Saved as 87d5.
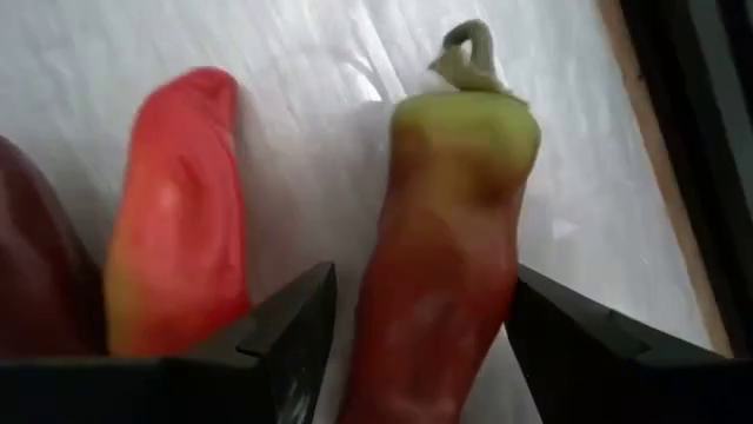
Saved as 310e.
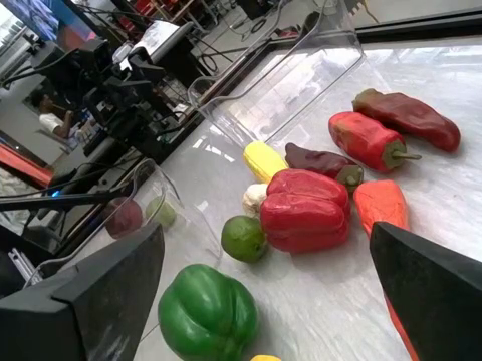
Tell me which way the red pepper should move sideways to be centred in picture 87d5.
right
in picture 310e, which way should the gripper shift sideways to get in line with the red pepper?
right
